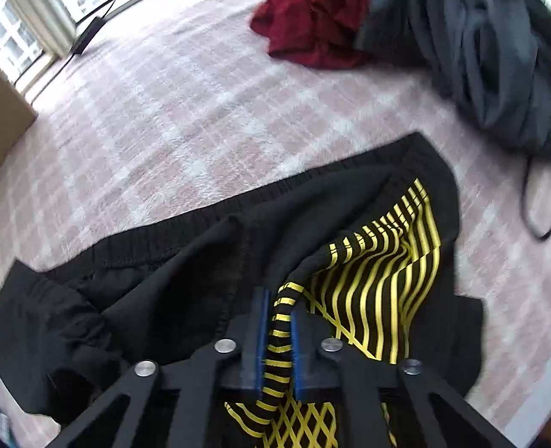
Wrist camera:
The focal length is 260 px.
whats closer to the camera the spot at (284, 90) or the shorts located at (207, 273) The shorts located at (207, 273).
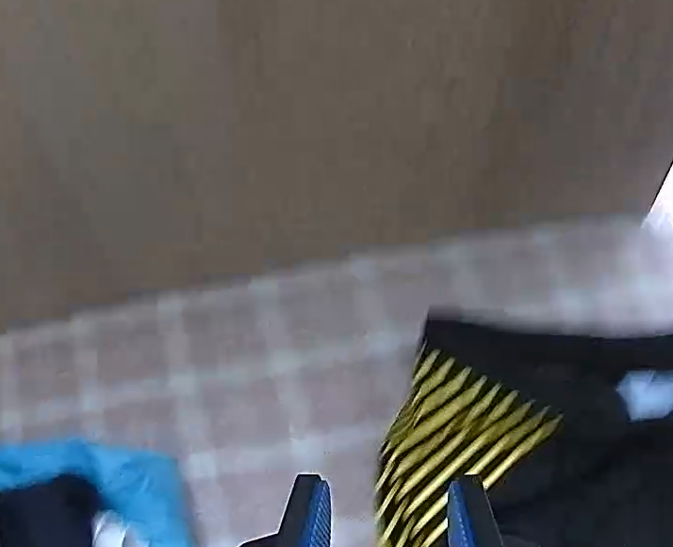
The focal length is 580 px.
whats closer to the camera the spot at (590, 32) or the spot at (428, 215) The spot at (590, 32).
